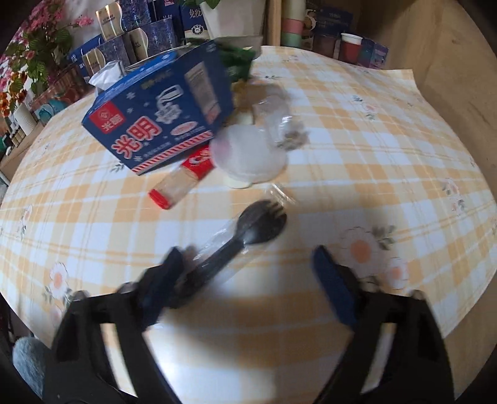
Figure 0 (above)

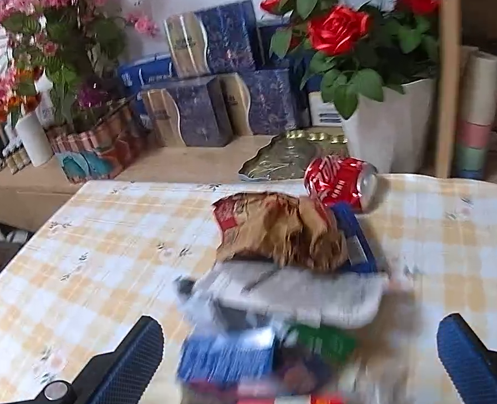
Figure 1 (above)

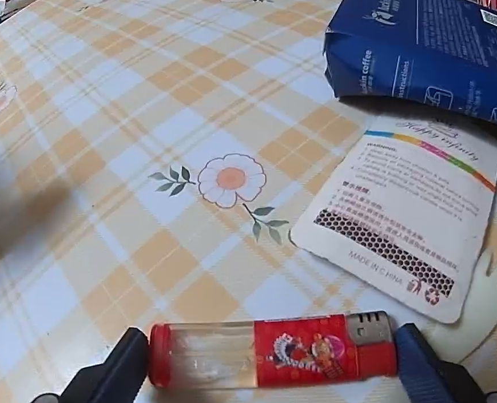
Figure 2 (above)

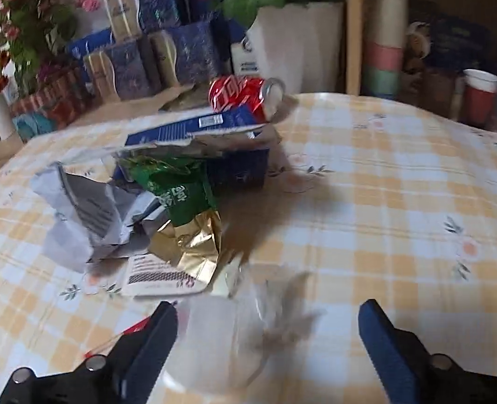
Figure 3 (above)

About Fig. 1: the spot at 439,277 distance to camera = 0.345 metres
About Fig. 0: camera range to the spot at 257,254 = 0.122 metres
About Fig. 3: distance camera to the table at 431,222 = 0.217 metres
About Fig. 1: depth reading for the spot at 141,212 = 0.601 metres
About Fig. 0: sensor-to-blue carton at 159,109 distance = 0.112 metres
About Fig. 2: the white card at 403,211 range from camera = 0.125 metres
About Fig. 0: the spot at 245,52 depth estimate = 0.119 metres
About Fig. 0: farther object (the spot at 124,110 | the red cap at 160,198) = the red cap at 160,198
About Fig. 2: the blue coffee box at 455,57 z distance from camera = 0.139 metres
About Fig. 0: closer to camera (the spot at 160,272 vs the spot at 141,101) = the spot at 160,272
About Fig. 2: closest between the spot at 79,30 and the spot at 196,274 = the spot at 196,274
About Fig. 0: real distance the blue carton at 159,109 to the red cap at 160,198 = 0.068 metres
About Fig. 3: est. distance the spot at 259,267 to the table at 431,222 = 0.158 metres
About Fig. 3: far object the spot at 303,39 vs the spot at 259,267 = the spot at 303,39
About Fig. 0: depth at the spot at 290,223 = 0.133 metres
